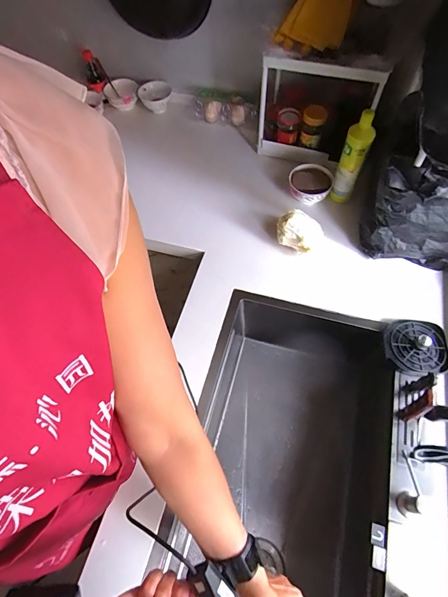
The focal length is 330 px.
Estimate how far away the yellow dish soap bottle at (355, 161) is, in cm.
81.2
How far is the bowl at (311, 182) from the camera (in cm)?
90.4
